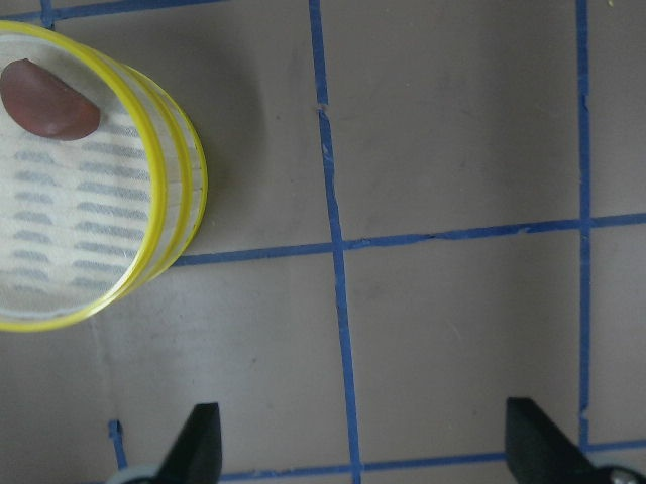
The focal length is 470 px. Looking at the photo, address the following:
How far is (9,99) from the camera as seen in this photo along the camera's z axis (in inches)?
12.64

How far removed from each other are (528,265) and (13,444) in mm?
558

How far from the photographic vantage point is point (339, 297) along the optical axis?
0.459 metres

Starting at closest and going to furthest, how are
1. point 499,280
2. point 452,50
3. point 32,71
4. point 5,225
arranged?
1. point 32,71
2. point 5,225
3. point 452,50
4. point 499,280

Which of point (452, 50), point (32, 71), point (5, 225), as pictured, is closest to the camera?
point (32, 71)

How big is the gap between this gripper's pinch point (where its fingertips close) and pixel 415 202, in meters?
0.301

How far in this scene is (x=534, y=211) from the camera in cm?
43.5

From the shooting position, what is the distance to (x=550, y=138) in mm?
426

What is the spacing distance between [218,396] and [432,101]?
357 mm

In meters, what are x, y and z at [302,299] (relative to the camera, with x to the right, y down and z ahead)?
(-0.022, 0.057, 0.461)

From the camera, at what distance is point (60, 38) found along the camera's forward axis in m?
0.313

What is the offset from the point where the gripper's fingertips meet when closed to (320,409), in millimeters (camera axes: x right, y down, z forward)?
(-17, 114, 320)

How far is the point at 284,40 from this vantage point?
423 mm

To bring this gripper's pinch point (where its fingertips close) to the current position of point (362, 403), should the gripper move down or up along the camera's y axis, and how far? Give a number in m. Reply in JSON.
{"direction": "down", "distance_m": 0.107}

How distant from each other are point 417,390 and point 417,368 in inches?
0.95

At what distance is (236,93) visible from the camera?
1.417ft

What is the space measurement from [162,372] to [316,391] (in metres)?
0.158

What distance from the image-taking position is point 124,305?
1.532 ft

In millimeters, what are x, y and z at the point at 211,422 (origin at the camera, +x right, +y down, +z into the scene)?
(-33, 52, 135)

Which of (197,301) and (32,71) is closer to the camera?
(32,71)

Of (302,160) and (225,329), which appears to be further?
(225,329)

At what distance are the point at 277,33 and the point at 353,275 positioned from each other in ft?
0.767

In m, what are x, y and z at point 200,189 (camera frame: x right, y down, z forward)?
(-0.111, -0.047, 0.419)

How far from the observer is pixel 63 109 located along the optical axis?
33.1 cm

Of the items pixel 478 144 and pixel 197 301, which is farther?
pixel 197 301

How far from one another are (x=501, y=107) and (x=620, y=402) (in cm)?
32.2

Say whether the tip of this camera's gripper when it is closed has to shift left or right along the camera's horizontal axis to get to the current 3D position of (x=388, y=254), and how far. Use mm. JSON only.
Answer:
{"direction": "right", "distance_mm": 48}
